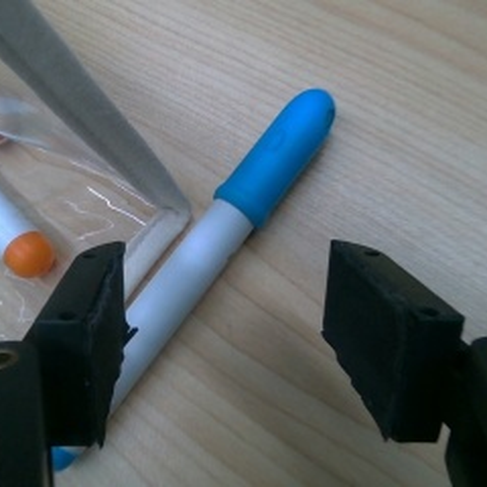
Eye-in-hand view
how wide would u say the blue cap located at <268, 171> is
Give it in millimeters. 15 millimetres
